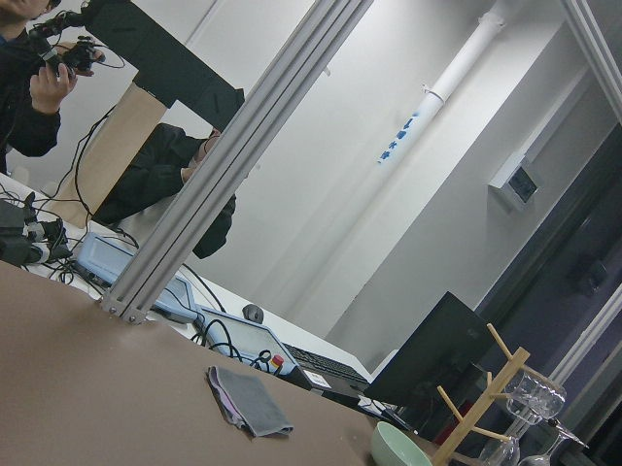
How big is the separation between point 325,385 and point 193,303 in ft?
1.305

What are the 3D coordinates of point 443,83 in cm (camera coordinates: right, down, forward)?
(79.3, -91.8, 271.4)

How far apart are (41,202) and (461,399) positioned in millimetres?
1184

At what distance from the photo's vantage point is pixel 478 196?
2729 millimetres

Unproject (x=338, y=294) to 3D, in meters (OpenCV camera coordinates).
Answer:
(0.164, 0.356, 2.724)

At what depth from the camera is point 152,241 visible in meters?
0.681

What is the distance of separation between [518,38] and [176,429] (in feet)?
9.308

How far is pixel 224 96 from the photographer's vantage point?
1.251 metres

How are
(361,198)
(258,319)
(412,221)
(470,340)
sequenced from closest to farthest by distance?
(470,340) → (258,319) → (412,221) → (361,198)

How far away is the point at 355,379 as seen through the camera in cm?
152.9

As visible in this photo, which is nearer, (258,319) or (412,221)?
(258,319)

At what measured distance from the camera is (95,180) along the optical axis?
3.877 feet

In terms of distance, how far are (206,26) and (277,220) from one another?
1.190 m

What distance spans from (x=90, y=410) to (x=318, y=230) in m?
2.594

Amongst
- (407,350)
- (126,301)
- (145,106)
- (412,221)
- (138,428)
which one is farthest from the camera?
(412,221)

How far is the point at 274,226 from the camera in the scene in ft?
9.594

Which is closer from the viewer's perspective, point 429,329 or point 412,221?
point 429,329

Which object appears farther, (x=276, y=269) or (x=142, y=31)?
(x=276, y=269)

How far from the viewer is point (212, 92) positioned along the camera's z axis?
1231 millimetres

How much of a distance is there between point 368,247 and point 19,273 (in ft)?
7.336

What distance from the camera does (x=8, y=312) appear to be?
1.743ft

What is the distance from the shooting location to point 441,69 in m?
2.978

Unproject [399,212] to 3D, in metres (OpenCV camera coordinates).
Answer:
(0.524, -0.140, 2.683)
